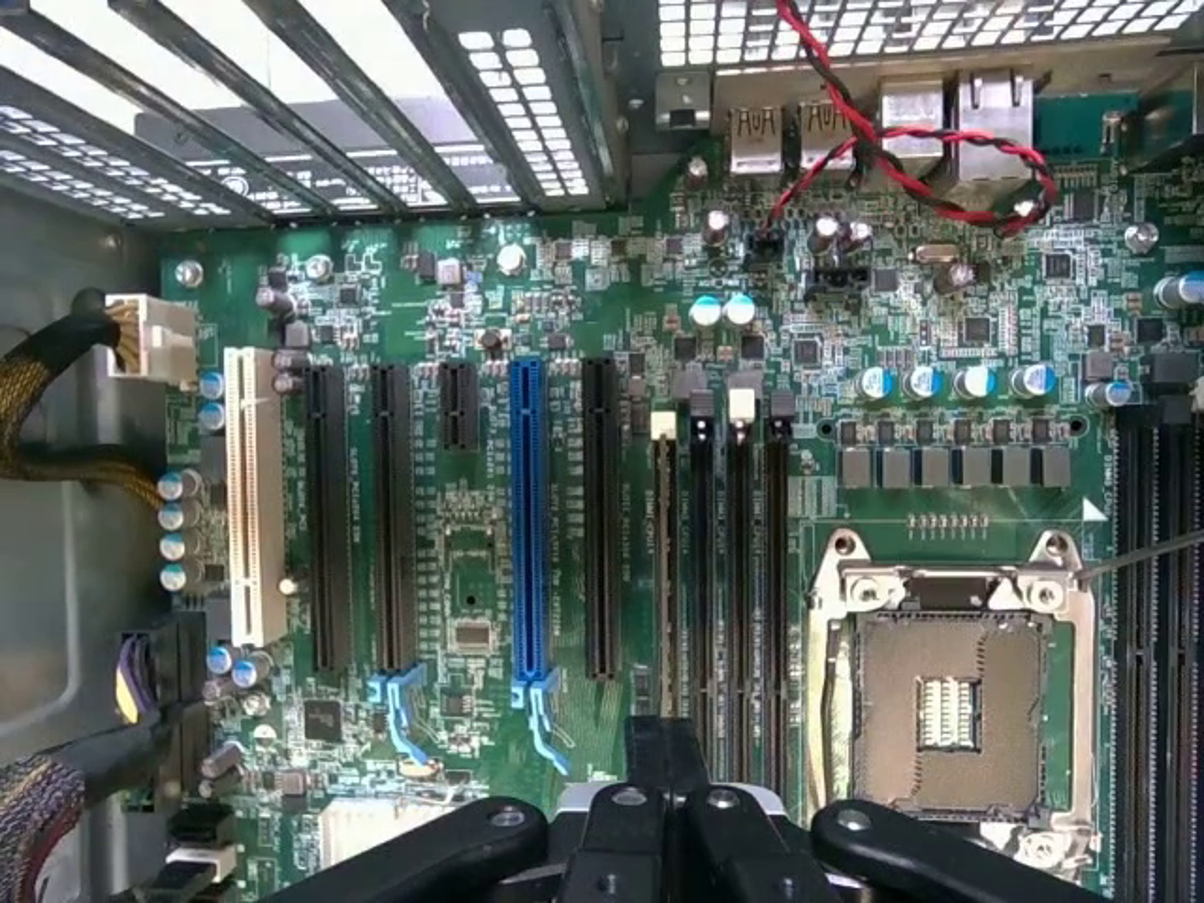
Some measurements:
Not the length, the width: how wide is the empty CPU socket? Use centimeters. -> 5 centimeters
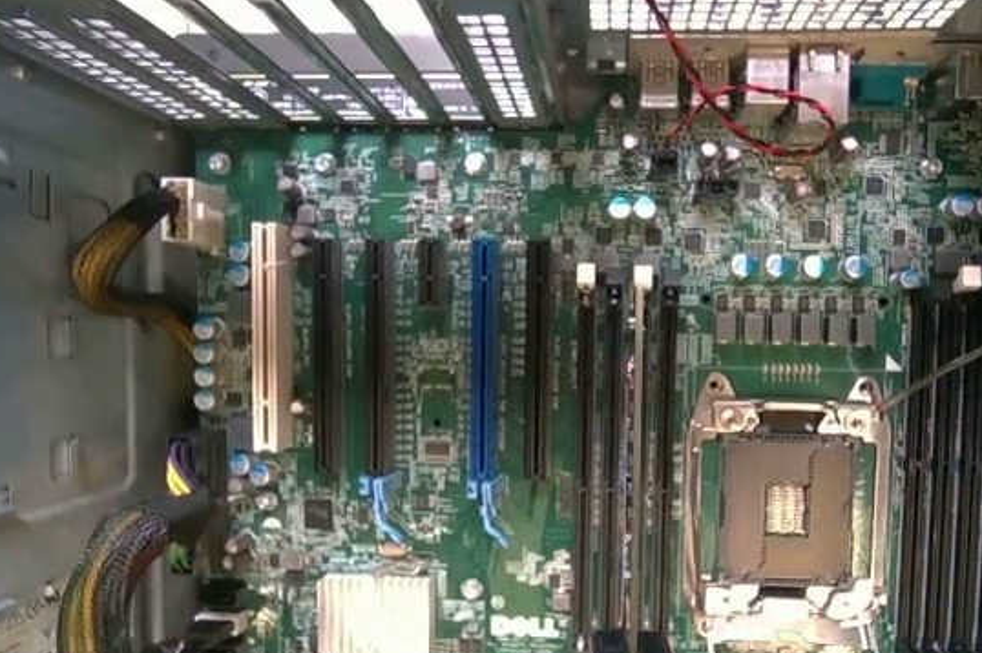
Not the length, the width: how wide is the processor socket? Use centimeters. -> 8 centimeters
